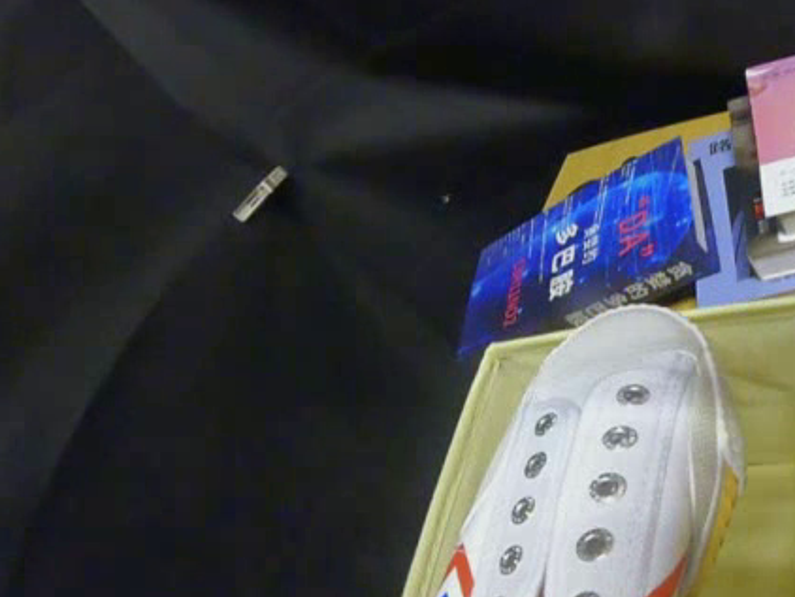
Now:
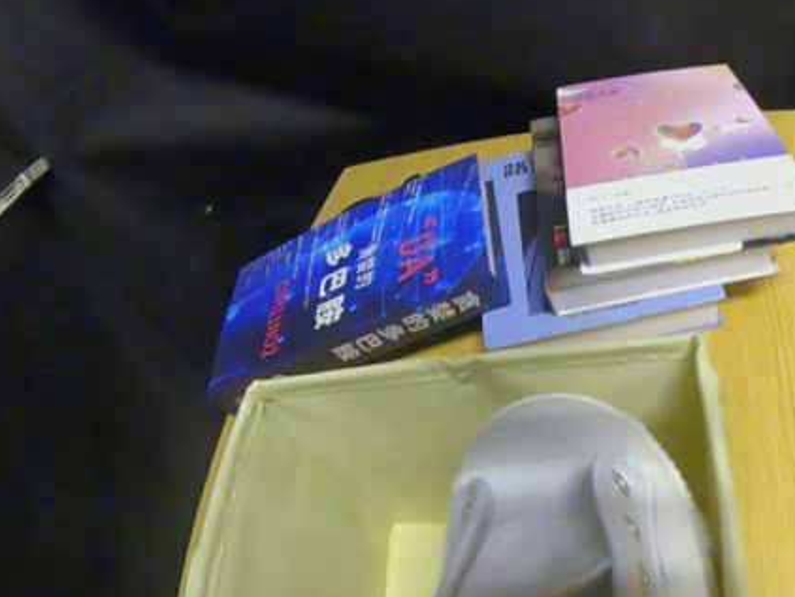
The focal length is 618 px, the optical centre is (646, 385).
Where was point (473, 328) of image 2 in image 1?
[688, 295]
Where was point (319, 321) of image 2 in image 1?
[552, 293]
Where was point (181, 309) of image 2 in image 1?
[429, 291]
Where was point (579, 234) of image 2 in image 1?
[772, 206]
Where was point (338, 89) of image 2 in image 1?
[544, 85]
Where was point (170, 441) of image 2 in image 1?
[422, 408]
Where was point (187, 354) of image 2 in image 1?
[436, 328]
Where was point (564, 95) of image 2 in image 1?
[752, 75]
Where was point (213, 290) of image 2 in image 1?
[458, 271]
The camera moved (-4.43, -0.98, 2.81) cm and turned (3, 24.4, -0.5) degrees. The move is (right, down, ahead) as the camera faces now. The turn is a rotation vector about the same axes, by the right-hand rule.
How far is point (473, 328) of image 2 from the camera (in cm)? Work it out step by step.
Match in image 1: (688, 295)
Lens distortion: too large to triangulate
Depth by eye: about 42.6 cm
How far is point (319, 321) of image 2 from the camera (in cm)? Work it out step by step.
Match in image 1: (552, 293)
Lens distortion: too large to triangulate
Depth by eye: about 40.4 cm
